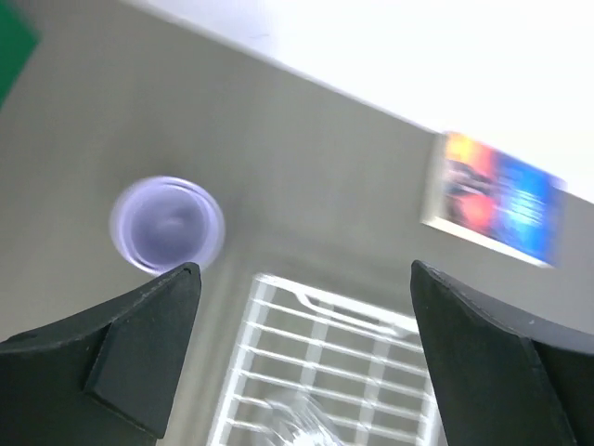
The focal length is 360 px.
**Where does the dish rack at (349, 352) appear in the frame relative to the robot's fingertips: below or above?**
below

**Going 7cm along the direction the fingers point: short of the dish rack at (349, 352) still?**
yes

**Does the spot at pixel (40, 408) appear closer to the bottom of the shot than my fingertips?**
yes

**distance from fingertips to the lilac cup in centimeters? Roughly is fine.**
~32cm

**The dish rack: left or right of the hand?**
right

